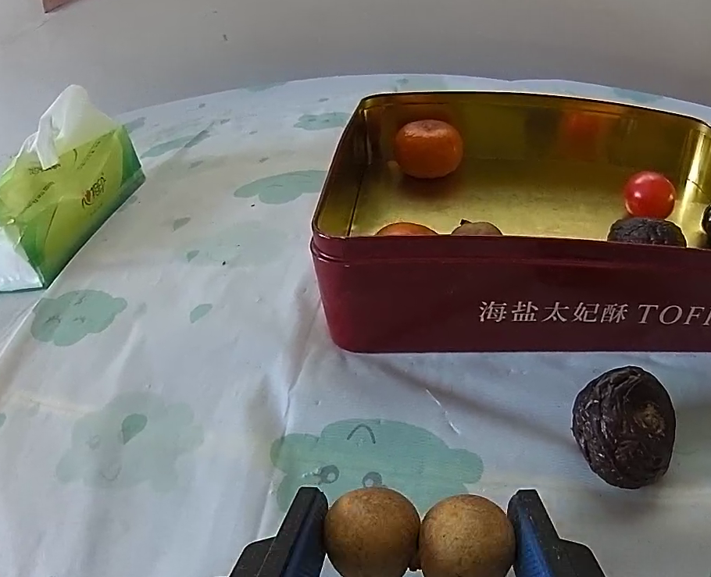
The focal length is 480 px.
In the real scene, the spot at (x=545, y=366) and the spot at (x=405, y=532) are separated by 10 cm, point to point.
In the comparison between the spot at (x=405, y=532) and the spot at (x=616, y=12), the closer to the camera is the spot at (x=405, y=532).
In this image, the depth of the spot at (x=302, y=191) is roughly 30 cm.
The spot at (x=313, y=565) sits 9 cm from the camera.
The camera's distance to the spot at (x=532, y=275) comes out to 15 cm.
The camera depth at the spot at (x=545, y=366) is 17 cm.
